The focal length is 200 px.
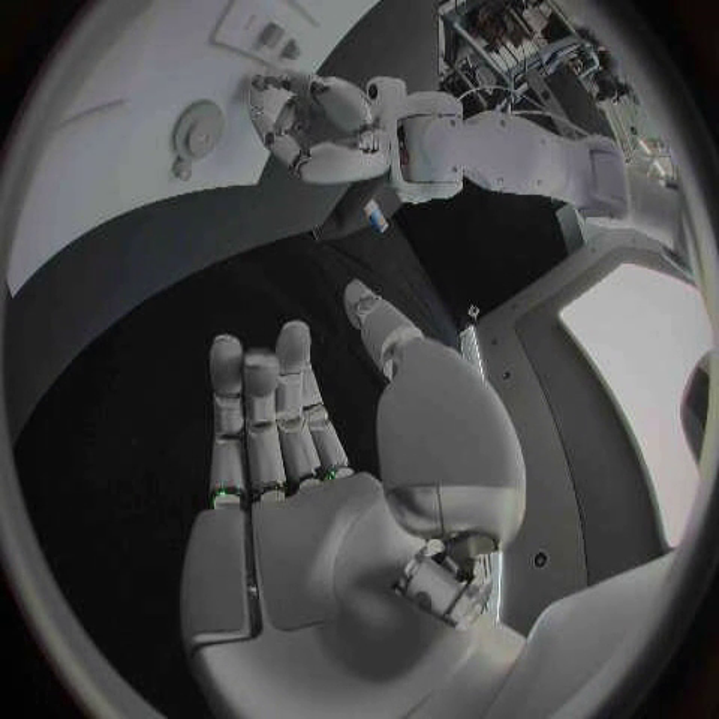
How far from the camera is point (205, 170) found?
16.4cm

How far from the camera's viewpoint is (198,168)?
0.153 meters

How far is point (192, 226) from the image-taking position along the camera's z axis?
0.220 meters
